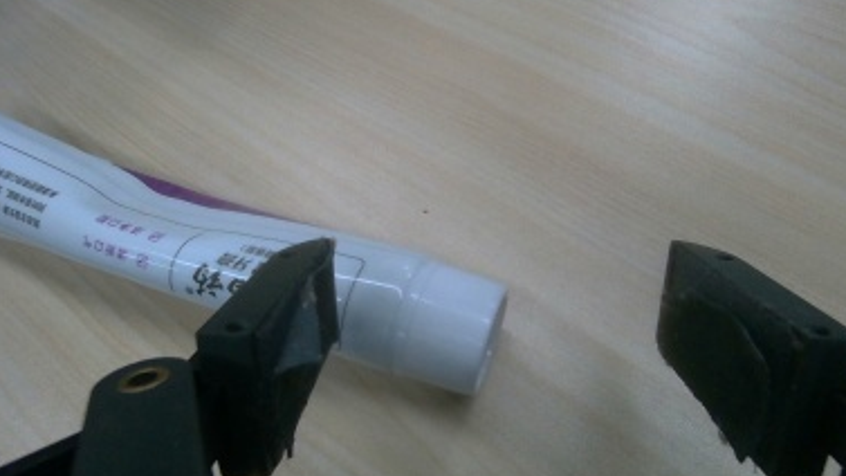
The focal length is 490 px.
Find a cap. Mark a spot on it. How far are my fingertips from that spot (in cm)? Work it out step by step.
Where the fingertips would meet: pixel (491, 264), depth ≈ 11.2 cm
Cap: pixel (454, 301), depth ≈ 10.9 cm
Forward = object depth − fingertip depth = 10.9 − 11.2 = -0.3 cm
Right of the fingertips ≈ -0.8 cm
Down from the fingertips ≈ 0.8 cm
Total distance = √(forward² + right² + down²) = √((-0.3)² + (-0.8)² + 0.8²) = 1.2 cm
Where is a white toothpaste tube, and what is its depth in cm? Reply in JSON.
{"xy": [153, 232], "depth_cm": 12.0}
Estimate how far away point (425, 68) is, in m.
0.182
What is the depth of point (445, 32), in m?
0.191
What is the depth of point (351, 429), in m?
0.124
